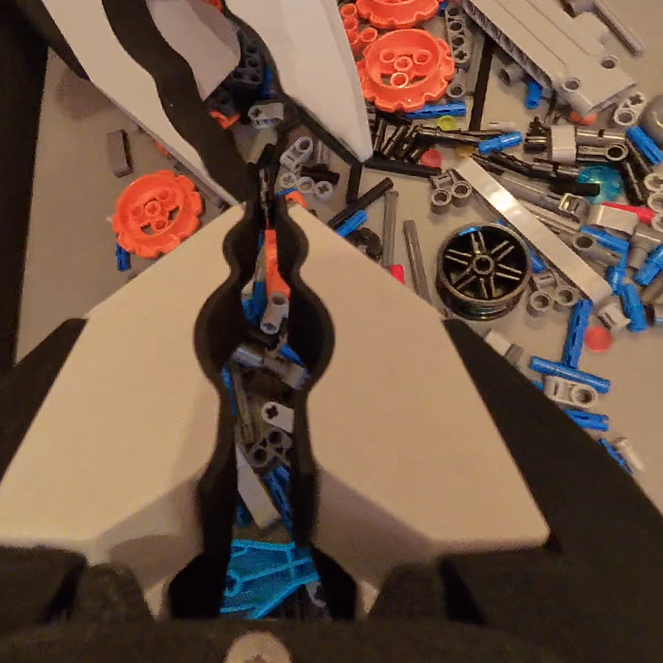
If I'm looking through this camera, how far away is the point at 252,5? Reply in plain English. 13.0 centimeters, roughly.
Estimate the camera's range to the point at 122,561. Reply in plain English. The camera is 6.5 centimeters from the point at 122,561.
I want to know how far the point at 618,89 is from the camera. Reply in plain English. I'd estimate 21.9 centimeters.
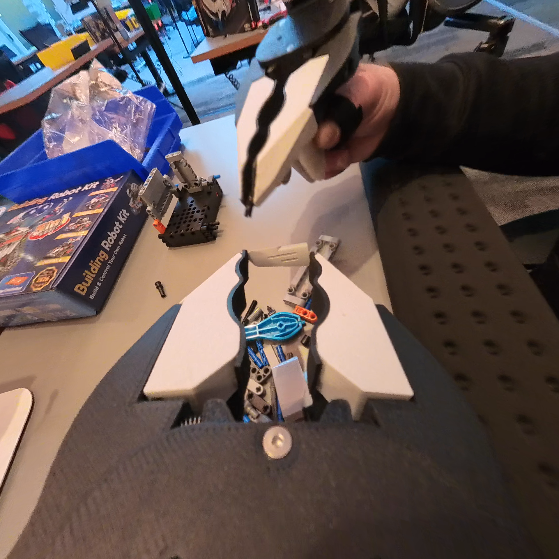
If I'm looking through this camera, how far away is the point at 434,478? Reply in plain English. 4.4 centimeters, roughly.
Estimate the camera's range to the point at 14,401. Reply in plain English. The camera is 25.0 centimeters from the point at 14,401.
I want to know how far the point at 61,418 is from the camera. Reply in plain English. I'd estimate 23.0 centimeters.
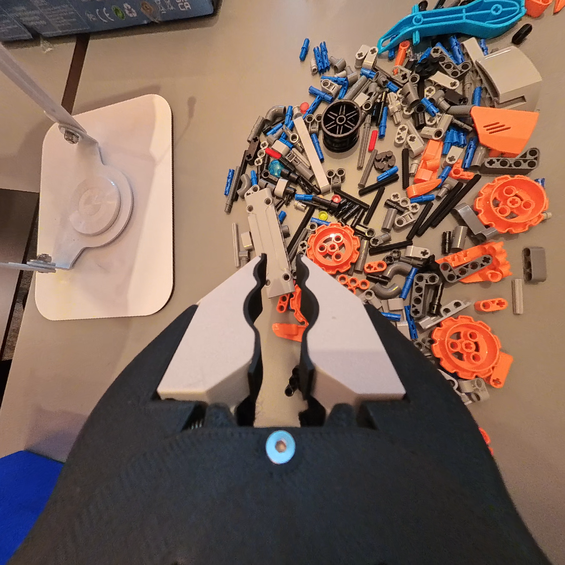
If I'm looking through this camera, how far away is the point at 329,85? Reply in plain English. 19.8 centimeters, roughly.
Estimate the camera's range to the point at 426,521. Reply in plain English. The camera is 4.0 centimeters from the point at 426,521.
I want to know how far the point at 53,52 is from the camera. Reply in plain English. I'd estimate 28.8 centimeters.
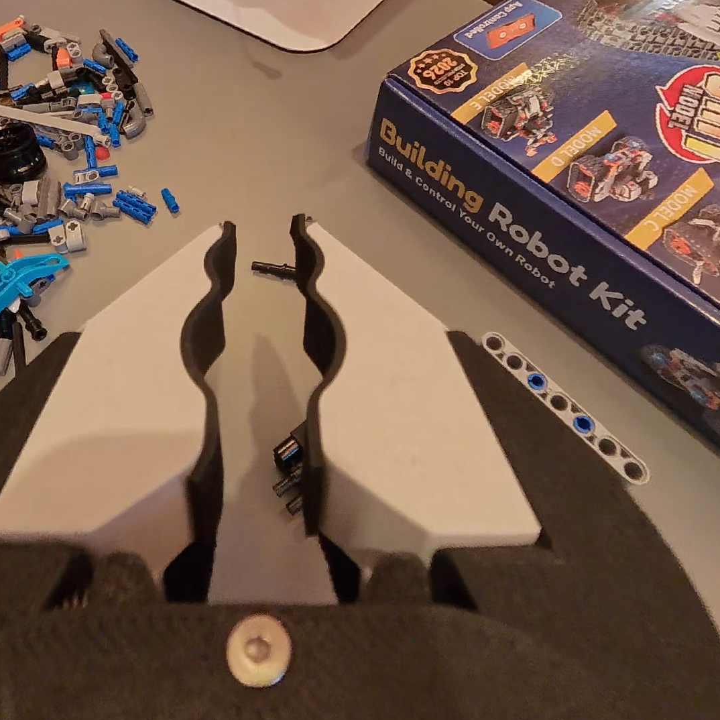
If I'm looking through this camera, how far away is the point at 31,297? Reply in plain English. 23.6 centimeters, roughly.
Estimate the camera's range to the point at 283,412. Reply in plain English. The camera is 23.7 centimeters from the point at 283,412.
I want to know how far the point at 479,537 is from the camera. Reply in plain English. I'd estimate 7.1 centimeters.
